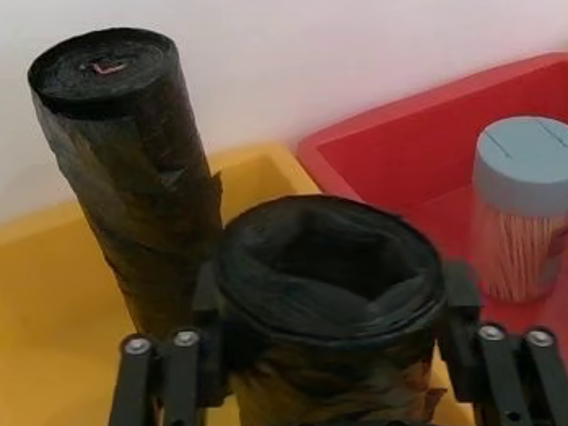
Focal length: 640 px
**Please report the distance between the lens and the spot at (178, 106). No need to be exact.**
0.20 m

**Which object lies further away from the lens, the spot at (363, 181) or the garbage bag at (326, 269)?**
the spot at (363, 181)

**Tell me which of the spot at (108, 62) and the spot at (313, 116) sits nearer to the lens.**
the spot at (108, 62)

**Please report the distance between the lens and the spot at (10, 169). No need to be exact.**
0.28 m

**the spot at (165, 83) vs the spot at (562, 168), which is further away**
the spot at (562, 168)

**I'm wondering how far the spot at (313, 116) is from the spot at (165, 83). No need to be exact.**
0.15 m

